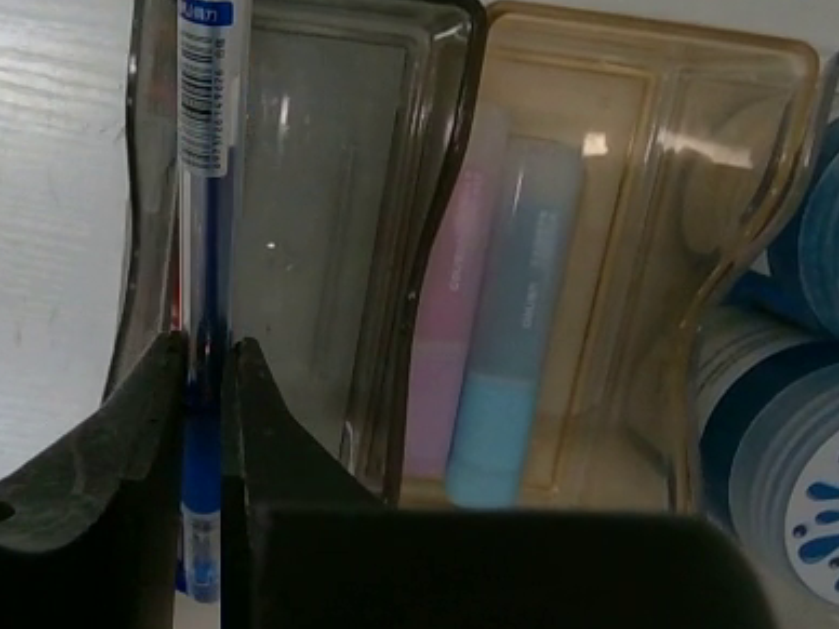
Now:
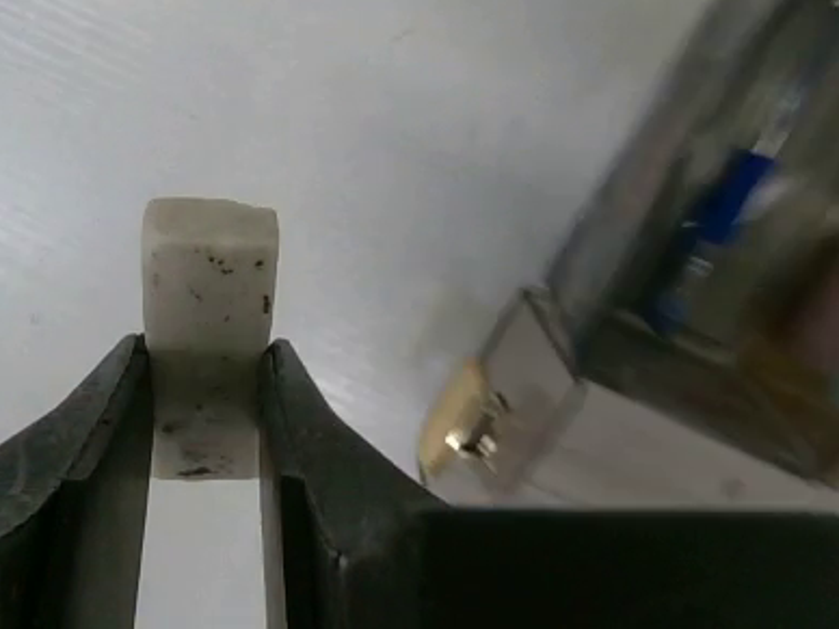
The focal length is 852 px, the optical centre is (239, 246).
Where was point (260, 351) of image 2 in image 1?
on the gripper
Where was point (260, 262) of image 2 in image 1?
moved
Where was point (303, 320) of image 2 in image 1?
out of view
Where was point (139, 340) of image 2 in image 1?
on the gripper
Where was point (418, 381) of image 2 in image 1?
hidden
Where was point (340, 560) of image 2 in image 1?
on the gripper
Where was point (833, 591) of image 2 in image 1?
on the gripper
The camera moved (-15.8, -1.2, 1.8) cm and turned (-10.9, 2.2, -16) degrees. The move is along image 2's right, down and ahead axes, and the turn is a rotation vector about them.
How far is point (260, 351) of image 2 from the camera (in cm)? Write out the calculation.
In image 1: it moves with the camera, so can't triangulate
Depth by eye ~ 14.1 cm
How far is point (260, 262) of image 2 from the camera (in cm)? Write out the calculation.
In image 1: it moved, so can't triangulate
Depth by eye ~ 13.6 cm
